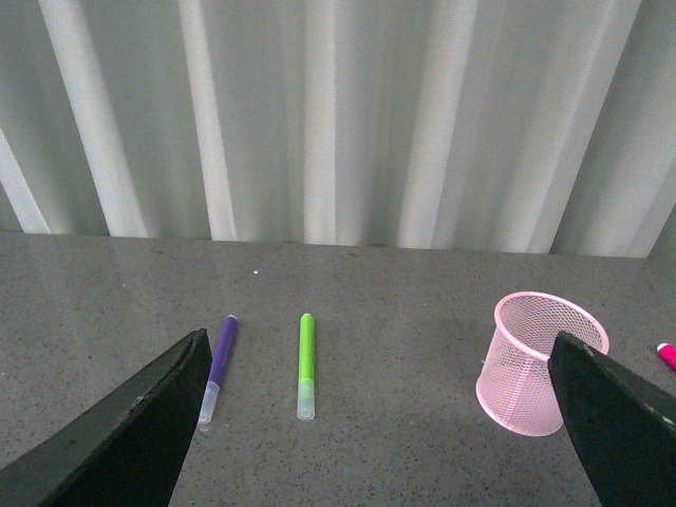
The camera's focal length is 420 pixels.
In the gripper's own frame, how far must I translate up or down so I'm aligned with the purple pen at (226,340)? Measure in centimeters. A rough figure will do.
23 down
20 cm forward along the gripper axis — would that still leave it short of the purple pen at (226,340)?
Yes
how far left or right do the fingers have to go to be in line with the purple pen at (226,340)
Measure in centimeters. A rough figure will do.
13 left
